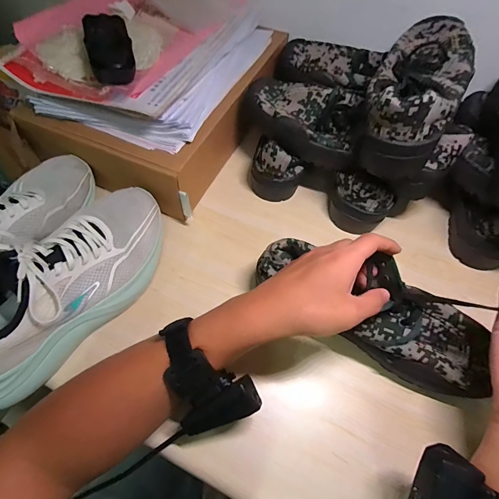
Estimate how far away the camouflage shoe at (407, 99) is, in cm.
36.9
